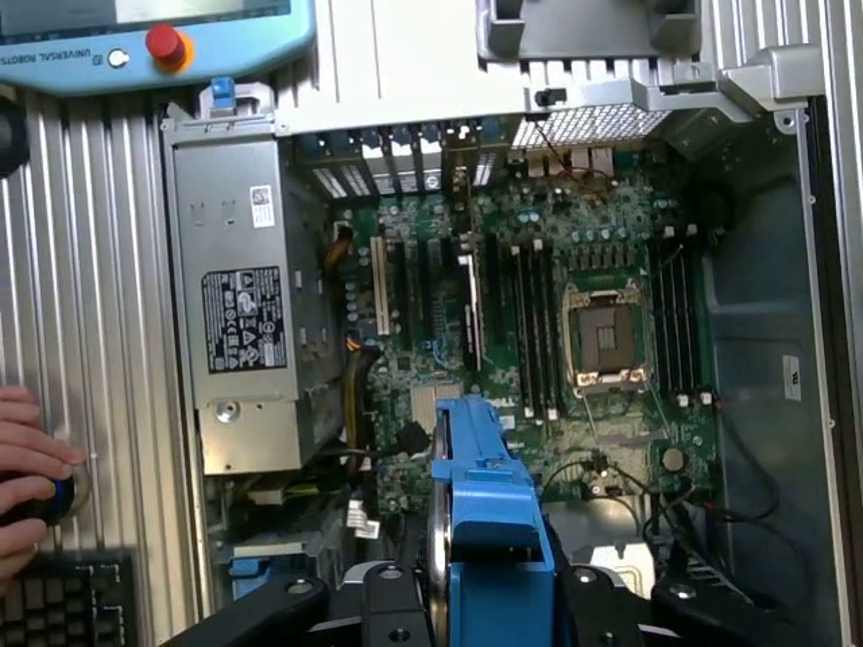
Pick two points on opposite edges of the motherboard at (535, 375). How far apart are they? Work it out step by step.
Actual size ≈ 30.6 cm
Endpoints: (516, 162), (547, 500)
Apparent size = √((547 - 516)² + (500 - 162)²) = 339 px
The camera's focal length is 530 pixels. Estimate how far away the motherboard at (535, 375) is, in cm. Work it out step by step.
Distance from the camera = focal length · actual size / apparent size = 530 · 30.6 / 339 = 47.8 cm
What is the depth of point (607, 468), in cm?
47.2
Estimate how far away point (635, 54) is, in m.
0.488
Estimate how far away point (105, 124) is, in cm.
50.7
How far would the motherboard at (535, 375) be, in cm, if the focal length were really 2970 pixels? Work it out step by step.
Distance from the camera = focal length · actual size / apparent size = 2970 · 30.6 / 339 = 268.1 cm
